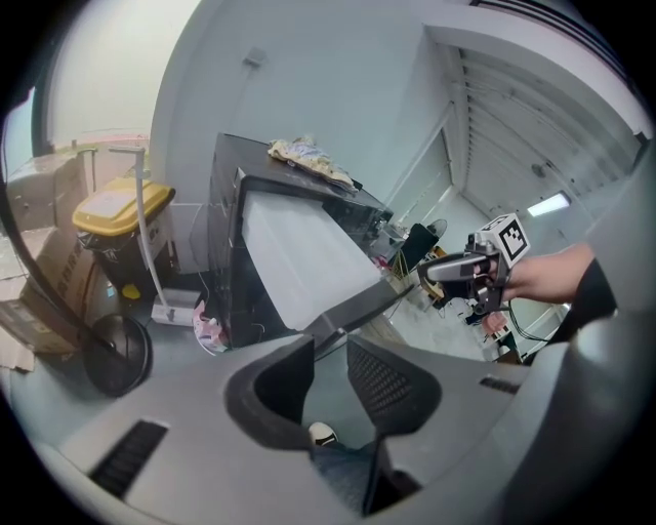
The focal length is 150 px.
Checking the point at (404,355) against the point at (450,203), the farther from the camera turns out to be the point at (450,203).
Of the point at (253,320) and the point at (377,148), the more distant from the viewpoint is the point at (377,148).
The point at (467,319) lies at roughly 2.89 m from the camera.
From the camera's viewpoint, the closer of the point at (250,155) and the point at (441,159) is the point at (250,155).
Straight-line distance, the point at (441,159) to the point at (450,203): 2.74 m.
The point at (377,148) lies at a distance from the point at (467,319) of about 4.20 m.
